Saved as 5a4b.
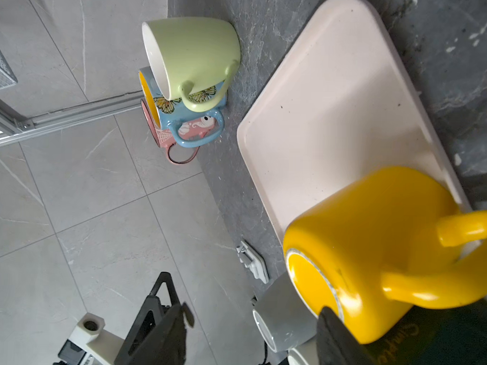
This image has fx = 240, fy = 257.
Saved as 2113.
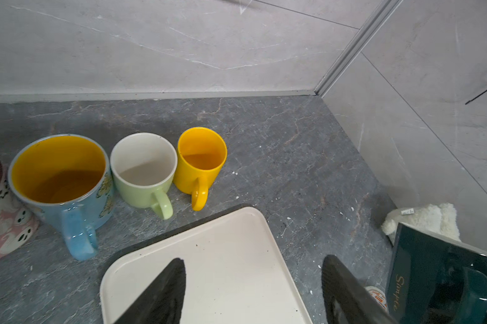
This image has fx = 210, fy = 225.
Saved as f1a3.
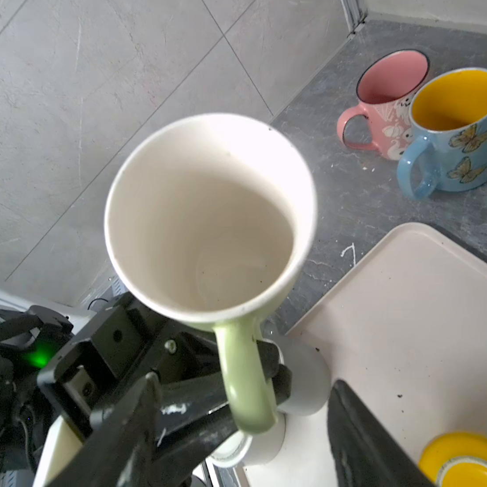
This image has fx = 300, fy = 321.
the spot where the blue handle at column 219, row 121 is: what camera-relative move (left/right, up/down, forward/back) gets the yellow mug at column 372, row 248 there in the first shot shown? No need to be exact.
11 cm left, then 12 cm up, then 27 cm forward
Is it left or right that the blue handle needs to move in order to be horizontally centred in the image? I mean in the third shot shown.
Left
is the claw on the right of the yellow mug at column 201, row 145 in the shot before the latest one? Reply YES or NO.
YES
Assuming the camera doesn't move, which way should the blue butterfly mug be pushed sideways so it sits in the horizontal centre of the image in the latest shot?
Left
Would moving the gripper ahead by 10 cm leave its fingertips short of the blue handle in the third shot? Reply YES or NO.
YES
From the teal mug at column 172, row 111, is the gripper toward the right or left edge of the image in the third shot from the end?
Right
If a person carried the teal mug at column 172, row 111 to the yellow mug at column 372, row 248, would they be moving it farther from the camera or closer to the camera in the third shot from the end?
Closer
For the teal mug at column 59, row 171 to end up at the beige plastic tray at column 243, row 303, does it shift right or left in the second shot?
Right
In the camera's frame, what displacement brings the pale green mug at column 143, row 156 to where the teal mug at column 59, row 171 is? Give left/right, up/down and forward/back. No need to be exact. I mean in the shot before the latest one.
9 cm left, then 2 cm down, then 5 cm back
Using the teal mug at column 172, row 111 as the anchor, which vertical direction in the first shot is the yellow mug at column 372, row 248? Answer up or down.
Down
